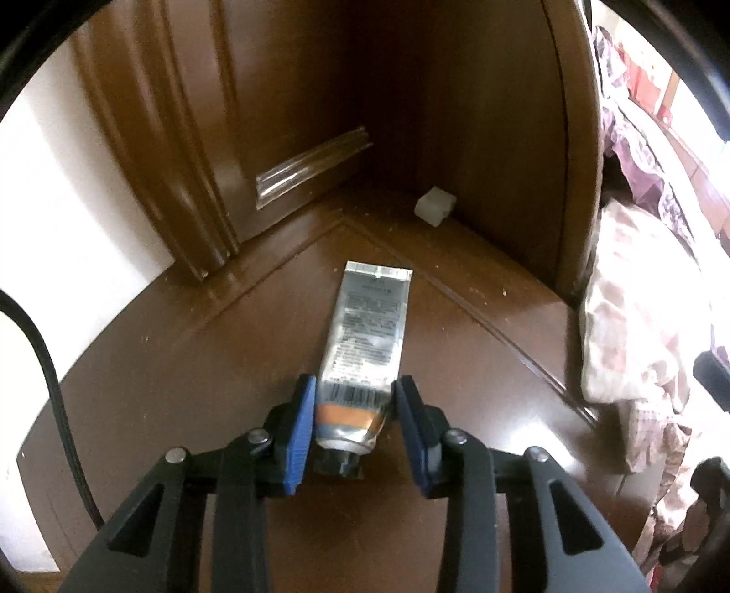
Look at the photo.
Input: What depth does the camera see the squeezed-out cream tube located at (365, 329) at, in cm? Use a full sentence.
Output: The z-distance from the camera to the squeezed-out cream tube located at (365, 329) is 14 cm.
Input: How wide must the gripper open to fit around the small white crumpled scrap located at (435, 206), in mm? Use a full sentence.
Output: The small white crumpled scrap located at (435, 206) is roughly 24 mm across.
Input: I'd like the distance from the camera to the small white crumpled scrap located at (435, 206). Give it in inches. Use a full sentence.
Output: Looking through the camera, the small white crumpled scrap located at (435, 206) is about 7 in away.
